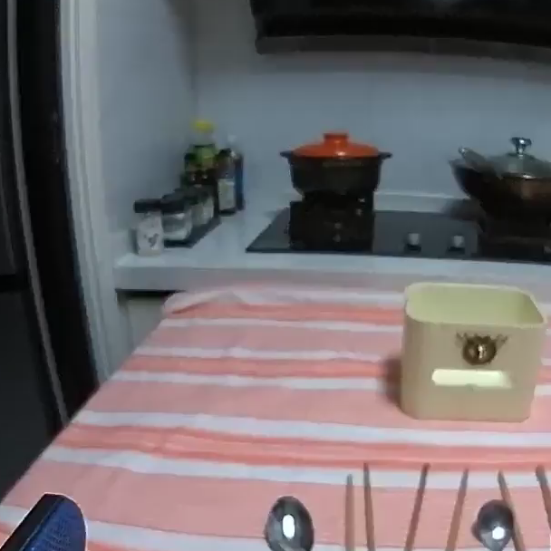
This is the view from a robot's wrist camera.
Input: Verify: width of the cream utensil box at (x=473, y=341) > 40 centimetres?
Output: No.
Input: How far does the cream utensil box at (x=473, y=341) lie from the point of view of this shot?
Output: ~59.3 centimetres.
